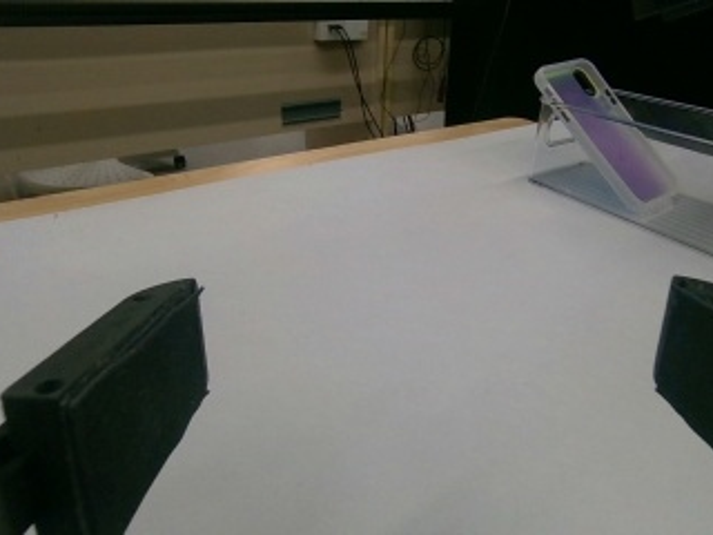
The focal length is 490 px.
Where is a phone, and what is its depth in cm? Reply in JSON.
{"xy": [578, 94], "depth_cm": 41.4}
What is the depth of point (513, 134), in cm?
56.5
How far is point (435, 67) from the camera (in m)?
1.71
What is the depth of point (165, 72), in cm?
127.0
